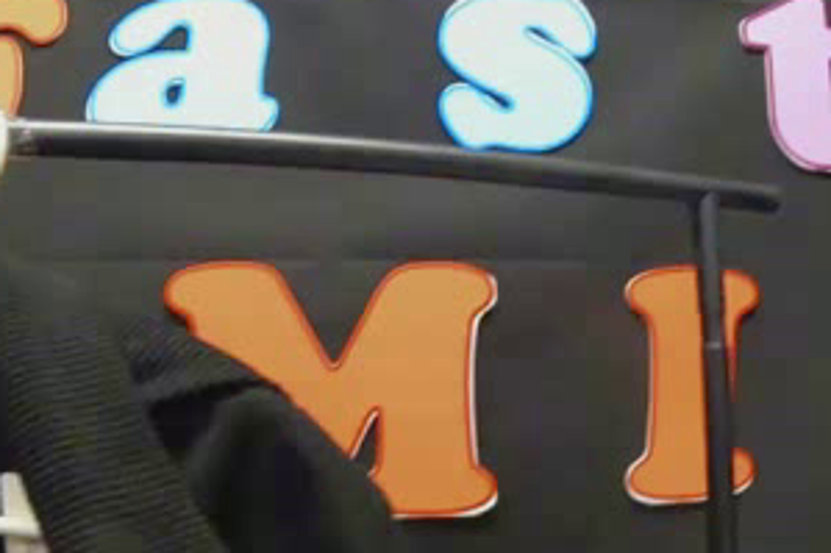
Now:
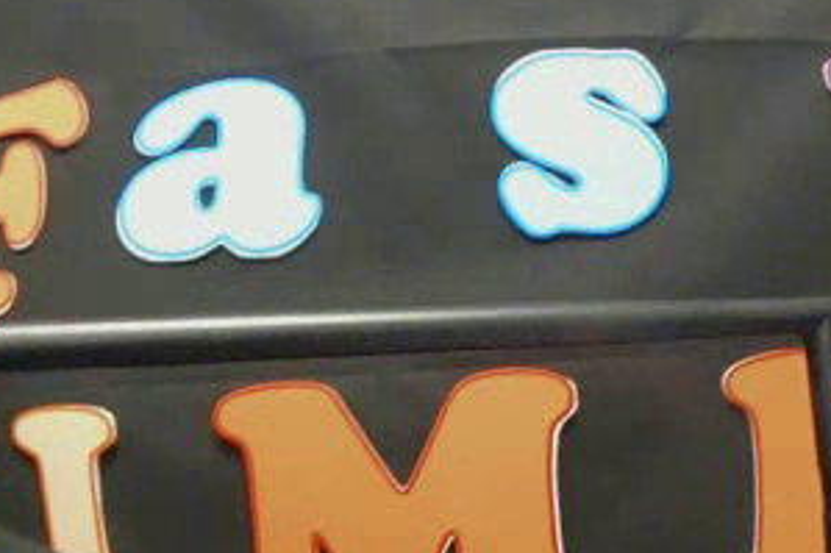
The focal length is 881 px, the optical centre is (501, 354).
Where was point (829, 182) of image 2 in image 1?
[735, 125]
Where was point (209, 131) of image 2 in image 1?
[180, 37]
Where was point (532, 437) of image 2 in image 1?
[453, 327]
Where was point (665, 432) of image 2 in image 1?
[572, 331]
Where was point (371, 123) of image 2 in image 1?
[329, 40]
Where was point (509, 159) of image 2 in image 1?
[452, 80]
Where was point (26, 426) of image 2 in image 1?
out of view
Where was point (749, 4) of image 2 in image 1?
out of view
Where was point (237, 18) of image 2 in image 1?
out of view
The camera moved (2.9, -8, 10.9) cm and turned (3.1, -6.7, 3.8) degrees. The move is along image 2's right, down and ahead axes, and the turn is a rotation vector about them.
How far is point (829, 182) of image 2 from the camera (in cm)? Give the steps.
Same point in image 1: (735, 125)
Lens distortion: too large to triangulate
Depth by eye ≈ 100.8 cm
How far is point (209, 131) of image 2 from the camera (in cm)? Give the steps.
Same point in image 1: (180, 37)
Lens distortion: too large to triangulate
Depth by eye ≈ 100.2 cm
